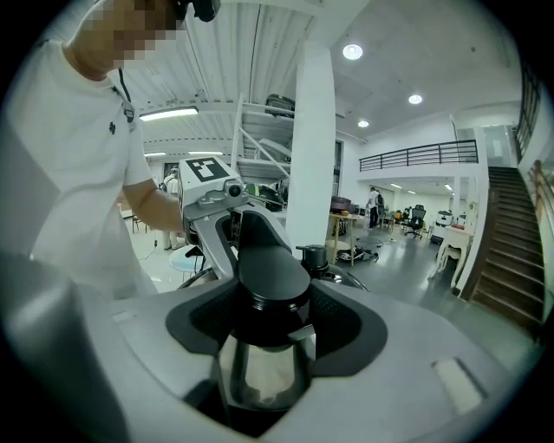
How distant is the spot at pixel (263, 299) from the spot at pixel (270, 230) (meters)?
0.108 meters
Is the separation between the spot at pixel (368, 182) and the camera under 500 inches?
yes
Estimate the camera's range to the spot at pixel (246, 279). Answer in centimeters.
9.2 centimeters from the camera.
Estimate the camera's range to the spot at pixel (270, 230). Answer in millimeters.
Somewhere near 180 millimeters.
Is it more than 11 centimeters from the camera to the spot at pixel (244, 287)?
no
